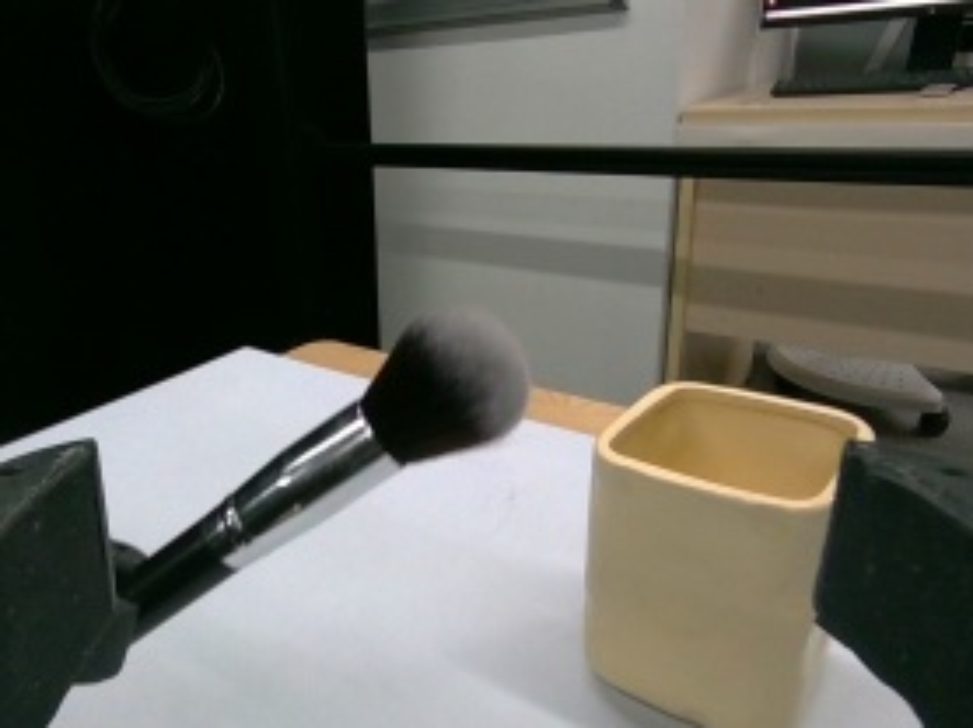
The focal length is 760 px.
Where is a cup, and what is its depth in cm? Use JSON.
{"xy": [712, 554], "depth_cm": 25.3}
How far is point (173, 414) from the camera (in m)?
0.605
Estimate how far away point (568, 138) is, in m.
1.483
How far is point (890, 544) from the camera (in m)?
0.078
